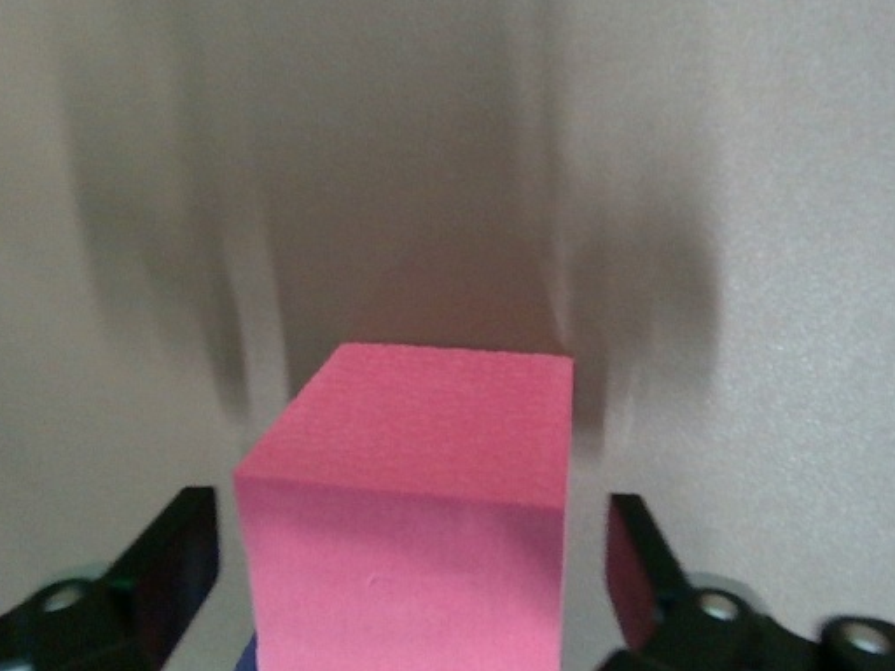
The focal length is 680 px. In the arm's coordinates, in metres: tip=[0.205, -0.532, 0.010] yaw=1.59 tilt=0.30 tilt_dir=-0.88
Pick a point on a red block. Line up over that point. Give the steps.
Red block: at (404, 547)
Going straight down, the gripper lands at: (413, 529)
Offset right in the image: about 0.012 m
Offset up in the image: about 0.028 m (measured parallel to the ground, though from here the point appears below the landing spot)
Image right, in the arm's axes = (cos(yaw), sin(yaw)) = (cos(1.59), sin(1.59)) = (-0.019, 1.000)
Image up, in the arm's axes = (-sin(yaw), cos(yaw)) = (-1.000, -0.019)
Move = offset right * image right + offset up * image up = 0.012 * (-0.019, 1.000) + 0.028 * (-1.000, -0.019) = (-0.028, 0.011) m
Target = tip + move = (0.205, -0.532) + (-0.028, 0.011) = (0.177, -0.521) m
Distance to move = sqrt((-0.028)^2 + 0.011^2) = 0.030 m
Already lined up (within 0.02 m)? 0.030 >= 0.02, so no
